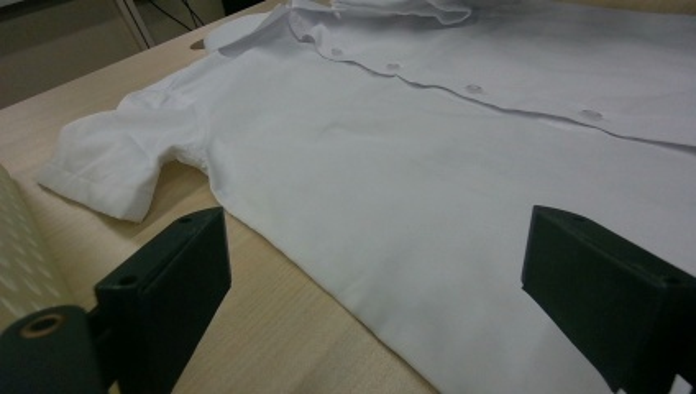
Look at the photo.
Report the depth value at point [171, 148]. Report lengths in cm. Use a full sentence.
Seen from the camera, point [171, 148] lies at a depth of 22.3 cm.
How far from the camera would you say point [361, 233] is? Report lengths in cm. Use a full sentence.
Along the camera's viewing axis, point [361, 233] is 16.9 cm out.
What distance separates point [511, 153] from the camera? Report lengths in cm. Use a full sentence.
The depth of point [511, 153] is 19.6 cm.
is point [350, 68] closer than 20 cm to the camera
No
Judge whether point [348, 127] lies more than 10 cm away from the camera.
Yes
